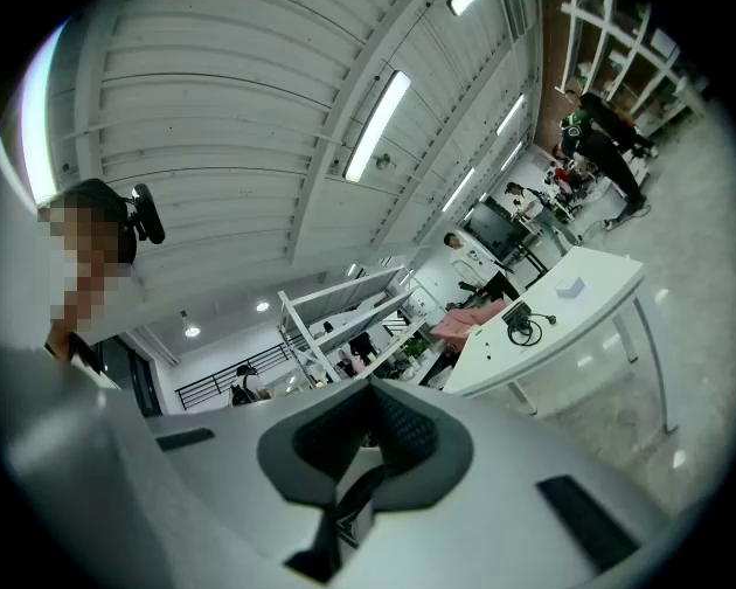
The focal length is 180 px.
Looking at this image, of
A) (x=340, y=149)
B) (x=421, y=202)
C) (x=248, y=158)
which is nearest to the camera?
(x=248, y=158)

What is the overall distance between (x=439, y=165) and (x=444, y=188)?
3.077 feet

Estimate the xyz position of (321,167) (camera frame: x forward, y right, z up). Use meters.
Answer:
(1.480, -0.457, 1.246)

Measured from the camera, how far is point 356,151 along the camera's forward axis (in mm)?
1397

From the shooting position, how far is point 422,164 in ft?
8.313

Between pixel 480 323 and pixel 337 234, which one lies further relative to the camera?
pixel 337 234

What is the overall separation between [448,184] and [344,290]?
3804 mm

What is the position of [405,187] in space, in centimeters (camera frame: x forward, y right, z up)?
(286.7, 68.8, 194.6)

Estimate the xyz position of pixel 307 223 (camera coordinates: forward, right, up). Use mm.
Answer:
(1963, -722, 846)

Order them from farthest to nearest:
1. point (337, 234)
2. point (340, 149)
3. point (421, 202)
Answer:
point (421, 202)
point (337, 234)
point (340, 149)

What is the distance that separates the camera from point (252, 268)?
80.29 inches

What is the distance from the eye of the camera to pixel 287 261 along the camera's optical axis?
7.851 ft

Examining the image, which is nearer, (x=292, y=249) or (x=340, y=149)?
(x=340, y=149)

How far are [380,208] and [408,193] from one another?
591mm

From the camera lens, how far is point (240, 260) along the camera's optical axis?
1.880 metres

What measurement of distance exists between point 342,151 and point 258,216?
1.201 m

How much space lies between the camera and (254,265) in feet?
6.787

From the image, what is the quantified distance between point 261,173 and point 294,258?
1.166 metres

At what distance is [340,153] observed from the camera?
1680mm

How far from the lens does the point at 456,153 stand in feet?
9.237

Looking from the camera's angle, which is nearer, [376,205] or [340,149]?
[340,149]

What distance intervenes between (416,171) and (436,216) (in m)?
2.006

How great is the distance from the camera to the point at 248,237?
5.750 feet
